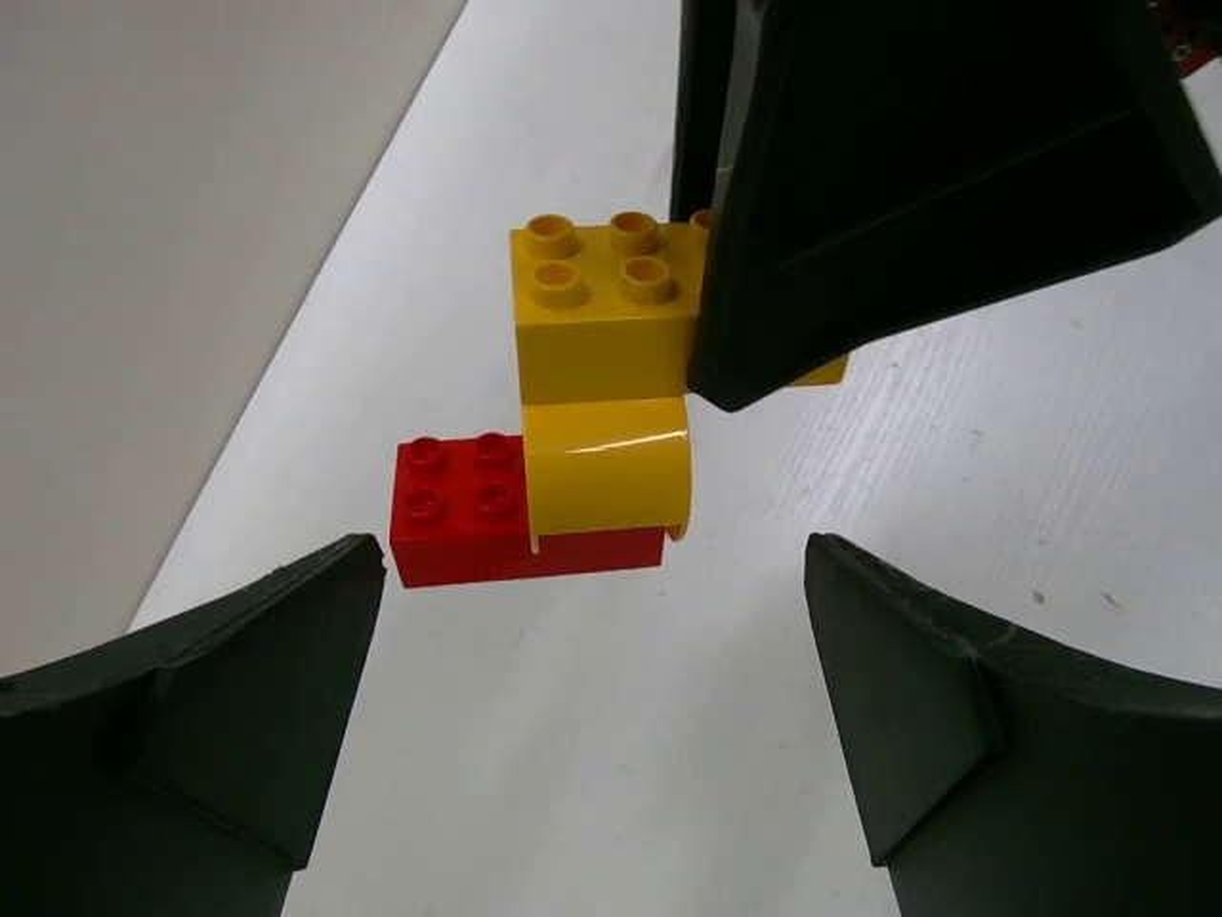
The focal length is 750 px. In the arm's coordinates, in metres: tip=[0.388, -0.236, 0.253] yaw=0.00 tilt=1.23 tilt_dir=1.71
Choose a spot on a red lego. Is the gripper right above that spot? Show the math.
Red lego: pixel (461, 530)
Spot straight below the gripper: (587, 550)
Gap right in the image ≈ -0.031 m
Gap up in the image ≈ 0.007 m
Image right, in the arm's axes = (cos(yaw), sin(yaw)) = (cos(0.00), sin(0.00)) = (1.000, 0.000)
Image up, in the arm's axes = (-sin(yaw), cos(yaw)) = (0.000, 1.000)
Move = gap right × image right + gap up × image up = -0.031 × (1.000, 0.000) + 0.007 × (0.000, 1.000) = (-0.031, 0.007) m
Target = tip + move = (0.388, -0.236) + (-0.031, 0.007) = (0.357, -0.229) m
Length of the move = √((-0.031)² + 0.007²) = 0.032 m
Lined up (within 0.02 m)? 0.032 ≥ 0.02, so no
